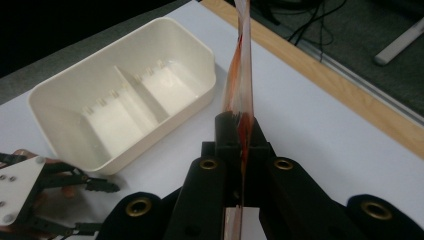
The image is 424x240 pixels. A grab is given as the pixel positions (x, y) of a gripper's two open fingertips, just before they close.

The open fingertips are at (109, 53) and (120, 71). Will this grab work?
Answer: Yes

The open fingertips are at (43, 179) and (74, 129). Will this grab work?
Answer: No

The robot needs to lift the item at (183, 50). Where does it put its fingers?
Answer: [[147, 126], [171, 148]]

